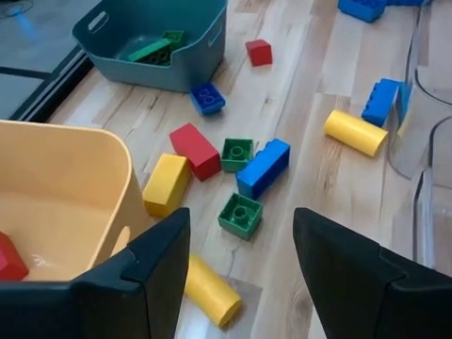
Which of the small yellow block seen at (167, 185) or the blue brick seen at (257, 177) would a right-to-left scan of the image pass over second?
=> the small yellow block
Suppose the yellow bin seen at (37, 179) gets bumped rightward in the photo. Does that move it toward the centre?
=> yes
